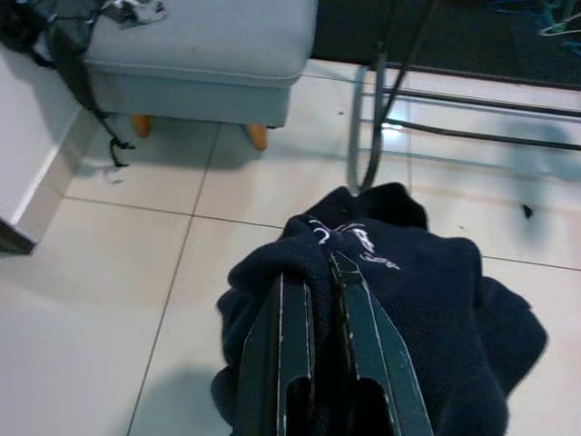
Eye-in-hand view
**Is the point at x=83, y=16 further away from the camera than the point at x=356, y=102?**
no

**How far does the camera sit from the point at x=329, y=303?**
8.4 cm

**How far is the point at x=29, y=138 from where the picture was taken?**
78.1 cm

